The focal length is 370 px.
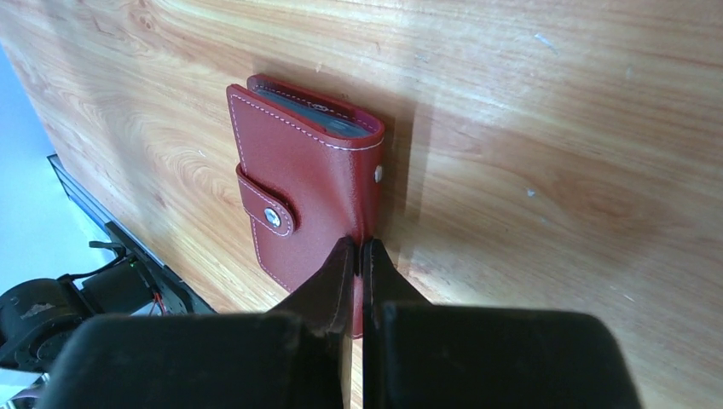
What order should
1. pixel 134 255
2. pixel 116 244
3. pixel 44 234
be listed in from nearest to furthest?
pixel 134 255
pixel 116 244
pixel 44 234

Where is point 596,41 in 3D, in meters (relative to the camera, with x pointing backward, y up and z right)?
(-0.078, 0.035, 0.051)

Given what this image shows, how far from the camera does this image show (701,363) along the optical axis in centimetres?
9.4

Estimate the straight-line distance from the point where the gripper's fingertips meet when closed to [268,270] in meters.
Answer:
0.068

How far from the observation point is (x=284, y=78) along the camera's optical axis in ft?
0.482

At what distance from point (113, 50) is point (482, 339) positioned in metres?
0.296

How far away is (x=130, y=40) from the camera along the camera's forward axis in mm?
220

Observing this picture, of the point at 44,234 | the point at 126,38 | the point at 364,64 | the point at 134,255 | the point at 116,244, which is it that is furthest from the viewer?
the point at 44,234

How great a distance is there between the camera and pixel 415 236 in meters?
0.140

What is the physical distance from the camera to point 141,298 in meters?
0.432

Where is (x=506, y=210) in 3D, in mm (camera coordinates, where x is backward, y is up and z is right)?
(-110, -3, 45)

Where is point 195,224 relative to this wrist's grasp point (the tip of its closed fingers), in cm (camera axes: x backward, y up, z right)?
(-14.1, 0.0, -12.3)

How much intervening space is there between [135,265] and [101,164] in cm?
12.7

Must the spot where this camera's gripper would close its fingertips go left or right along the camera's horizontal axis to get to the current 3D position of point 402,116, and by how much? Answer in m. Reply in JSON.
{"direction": "right", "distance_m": 0.021}

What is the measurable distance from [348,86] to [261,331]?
0.109m

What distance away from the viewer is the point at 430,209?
0.423 feet

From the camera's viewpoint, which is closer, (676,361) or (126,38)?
(676,361)

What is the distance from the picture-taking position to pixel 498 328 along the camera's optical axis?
32mm

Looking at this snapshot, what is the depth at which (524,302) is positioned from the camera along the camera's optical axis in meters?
0.121

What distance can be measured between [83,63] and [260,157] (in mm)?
246

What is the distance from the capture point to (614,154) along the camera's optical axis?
0.280 feet

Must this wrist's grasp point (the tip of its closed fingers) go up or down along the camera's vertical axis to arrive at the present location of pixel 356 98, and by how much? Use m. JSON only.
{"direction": "up", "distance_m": 0.054}

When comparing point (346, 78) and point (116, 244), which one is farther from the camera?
point (116, 244)

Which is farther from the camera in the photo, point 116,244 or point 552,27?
point 116,244

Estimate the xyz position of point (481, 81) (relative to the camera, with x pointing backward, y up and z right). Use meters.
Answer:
(-0.098, 0.032, 0.033)

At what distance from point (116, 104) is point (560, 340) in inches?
13.38

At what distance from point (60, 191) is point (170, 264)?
1.241ft
